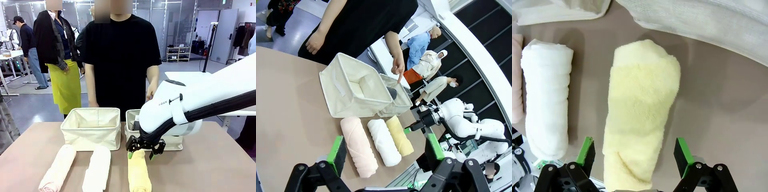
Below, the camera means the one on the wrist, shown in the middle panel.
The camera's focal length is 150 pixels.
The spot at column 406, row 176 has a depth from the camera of 0.908 m.
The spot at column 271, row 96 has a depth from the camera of 0.335 m.
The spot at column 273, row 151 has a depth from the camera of 0.263 m.
